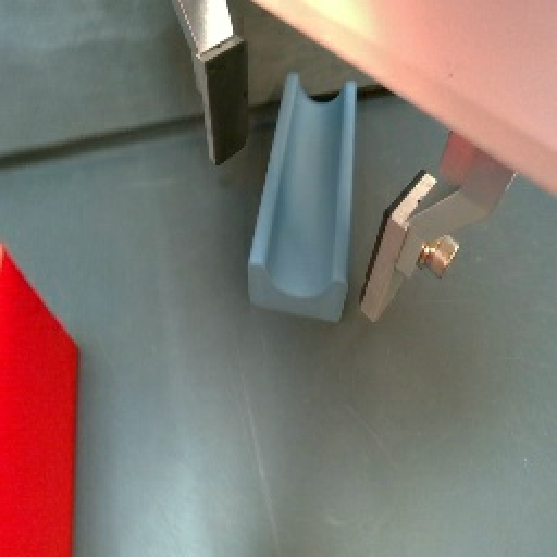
I'm trying to figure out how much farther back pixel [466, 351] is than pixel [429, 249]. Any idea, in cm?
Answer: 4.1 cm.
At what distance from the camera does pixel [479, 362] appear, in cm?
Answer: 13.8 cm.
Depth of pixel [301, 249] from the viewer, in cm?
Answer: 14.8 cm.
Estimate the distance that separates pixel [479, 362] and pixel [260, 314]. In cm, please.
Answer: 9.1 cm.
I'd like the distance from the camera to pixel [244, 260]. In cm, please.
Answer: 15.8 cm.
